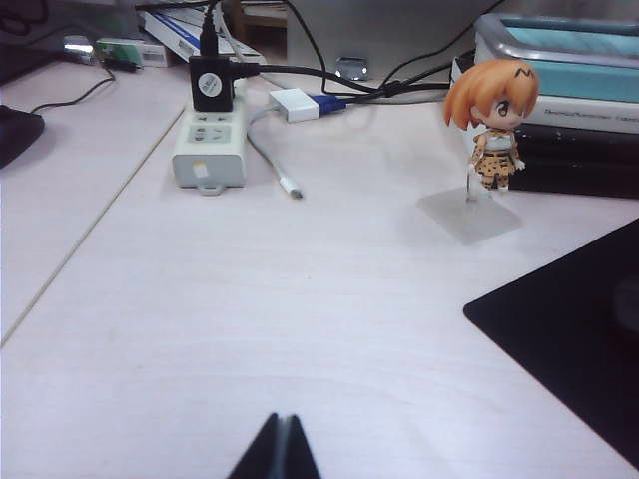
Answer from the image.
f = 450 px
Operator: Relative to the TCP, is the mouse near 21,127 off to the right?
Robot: nope
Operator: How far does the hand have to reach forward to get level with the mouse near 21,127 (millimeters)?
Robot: 349
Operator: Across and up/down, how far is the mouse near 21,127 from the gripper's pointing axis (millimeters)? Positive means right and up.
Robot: (-276, -32)
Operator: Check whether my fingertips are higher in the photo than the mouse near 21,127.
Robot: nope
